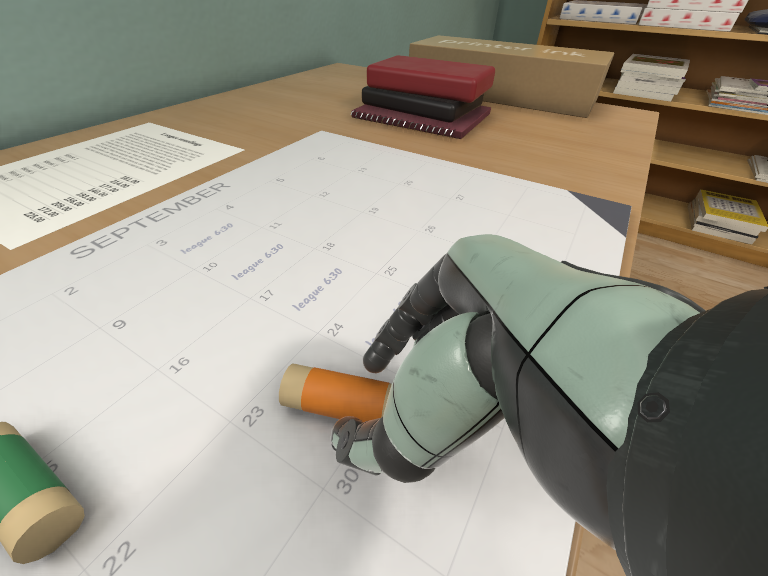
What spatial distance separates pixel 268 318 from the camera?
0.257m

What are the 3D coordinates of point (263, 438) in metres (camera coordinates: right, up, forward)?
(-0.065, -0.081, 0.192)

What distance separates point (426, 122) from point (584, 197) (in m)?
0.278

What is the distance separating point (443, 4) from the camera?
4.403 feet

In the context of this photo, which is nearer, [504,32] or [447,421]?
[447,421]

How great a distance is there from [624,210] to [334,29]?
2.963 feet

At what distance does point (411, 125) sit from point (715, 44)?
1736 mm

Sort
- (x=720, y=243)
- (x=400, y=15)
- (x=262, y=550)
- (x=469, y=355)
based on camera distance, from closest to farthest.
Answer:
(x=469, y=355)
(x=262, y=550)
(x=400, y=15)
(x=720, y=243)

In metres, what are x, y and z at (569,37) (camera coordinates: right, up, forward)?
(0.874, 1.181, 1.682)

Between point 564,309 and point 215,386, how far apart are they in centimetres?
20.7

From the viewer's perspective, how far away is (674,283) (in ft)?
4.785

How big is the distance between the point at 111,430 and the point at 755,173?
2.085 metres

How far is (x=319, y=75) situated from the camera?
0.846 metres

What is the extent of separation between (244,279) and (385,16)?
1.154 m

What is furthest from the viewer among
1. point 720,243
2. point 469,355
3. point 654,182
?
point 654,182

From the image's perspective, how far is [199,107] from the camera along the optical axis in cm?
64.5

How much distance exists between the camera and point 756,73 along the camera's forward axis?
1436 millimetres

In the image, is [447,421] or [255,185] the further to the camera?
[255,185]

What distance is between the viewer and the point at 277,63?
0.830 meters

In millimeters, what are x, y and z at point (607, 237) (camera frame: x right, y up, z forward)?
(214, 48, 342)

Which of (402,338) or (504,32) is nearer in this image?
(402,338)

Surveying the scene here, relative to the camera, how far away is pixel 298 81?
79.9cm

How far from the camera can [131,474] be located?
6.98 inches
